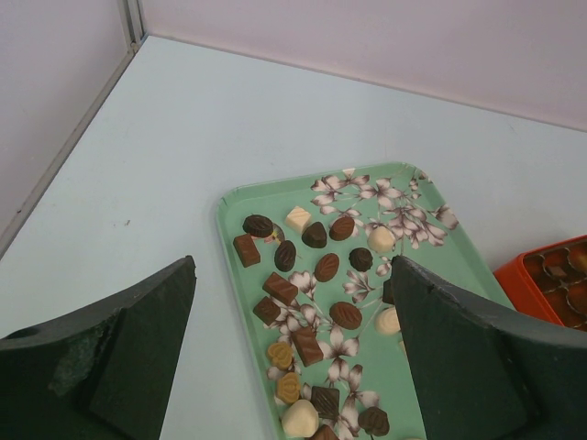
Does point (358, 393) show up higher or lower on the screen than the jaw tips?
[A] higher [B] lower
[B]

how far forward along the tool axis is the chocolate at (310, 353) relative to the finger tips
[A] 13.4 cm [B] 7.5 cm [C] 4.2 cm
[C]

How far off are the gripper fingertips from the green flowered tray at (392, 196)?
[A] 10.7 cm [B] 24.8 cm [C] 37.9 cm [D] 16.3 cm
[C]

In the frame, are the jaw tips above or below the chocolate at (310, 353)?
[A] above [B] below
[A]

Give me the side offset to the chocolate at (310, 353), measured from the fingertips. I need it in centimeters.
1.5 cm to the right

